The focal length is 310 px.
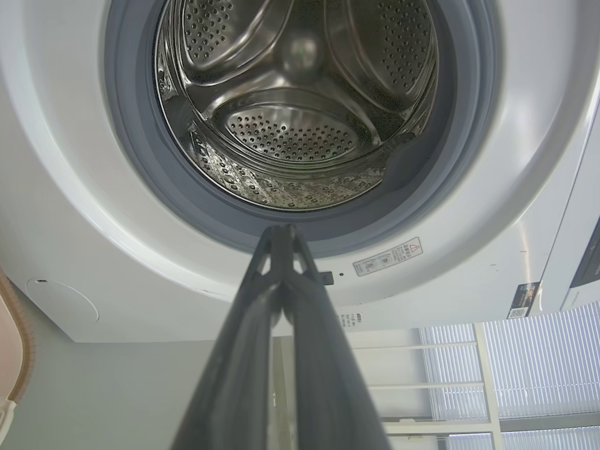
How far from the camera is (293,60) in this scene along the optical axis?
600 mm

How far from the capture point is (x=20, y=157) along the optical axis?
11.58 inches

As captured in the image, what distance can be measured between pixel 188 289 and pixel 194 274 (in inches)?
0.79

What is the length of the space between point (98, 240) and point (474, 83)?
425mm

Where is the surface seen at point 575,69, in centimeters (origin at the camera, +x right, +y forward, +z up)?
(21.4, 23.3, 12.1)

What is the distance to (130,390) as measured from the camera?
661 millimetres

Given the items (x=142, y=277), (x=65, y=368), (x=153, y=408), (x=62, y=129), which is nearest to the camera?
(x=62, y=129)

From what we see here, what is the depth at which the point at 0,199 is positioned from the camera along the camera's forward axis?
329 millimetres

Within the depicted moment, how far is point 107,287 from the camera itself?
1.354 feet

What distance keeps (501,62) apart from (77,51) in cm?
35.9

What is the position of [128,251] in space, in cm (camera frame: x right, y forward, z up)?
(-21.1, 36.8, -3.3)

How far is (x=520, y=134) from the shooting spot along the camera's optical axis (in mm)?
274

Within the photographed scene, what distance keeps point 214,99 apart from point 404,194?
50.7 centimetres

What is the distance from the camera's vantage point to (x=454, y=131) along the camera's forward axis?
0.911 feet

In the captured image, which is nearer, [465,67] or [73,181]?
[465,67]

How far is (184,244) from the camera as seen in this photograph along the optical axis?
38.1 cm

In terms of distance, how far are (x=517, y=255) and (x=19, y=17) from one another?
0.525m

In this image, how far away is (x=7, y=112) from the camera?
266mm

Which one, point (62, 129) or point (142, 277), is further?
point (142, 277)

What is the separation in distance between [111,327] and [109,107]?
0.360 m

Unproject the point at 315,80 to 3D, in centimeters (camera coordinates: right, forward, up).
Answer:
(3.1, 62.1, 29.7)

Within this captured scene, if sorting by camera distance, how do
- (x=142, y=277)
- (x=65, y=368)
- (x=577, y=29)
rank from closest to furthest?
(x=577, y=29) → (x=142, y=277) → (x=65, y=368)
